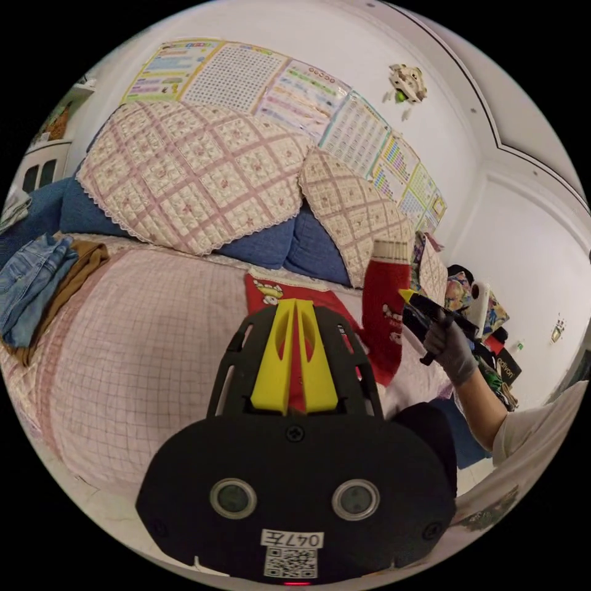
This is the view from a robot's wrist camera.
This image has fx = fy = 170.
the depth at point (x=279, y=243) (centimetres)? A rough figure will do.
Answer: 76
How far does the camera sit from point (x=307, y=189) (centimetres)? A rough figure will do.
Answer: 75
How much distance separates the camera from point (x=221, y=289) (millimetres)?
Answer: 512
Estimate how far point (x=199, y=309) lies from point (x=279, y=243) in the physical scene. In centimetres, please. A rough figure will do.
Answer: 48
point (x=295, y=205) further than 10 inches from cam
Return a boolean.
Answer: true
